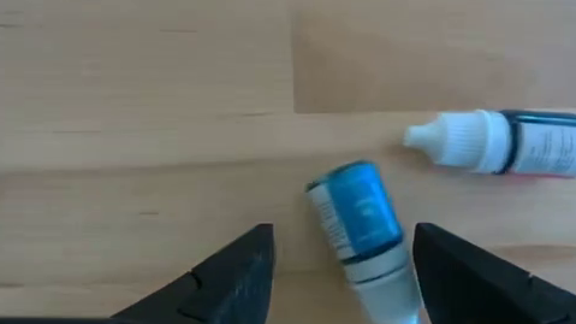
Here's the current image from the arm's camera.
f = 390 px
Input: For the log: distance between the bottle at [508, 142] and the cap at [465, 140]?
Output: 1.1 centimetres
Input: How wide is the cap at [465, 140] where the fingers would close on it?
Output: 1.6 centimetres
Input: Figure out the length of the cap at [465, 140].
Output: 2.9 centimetres
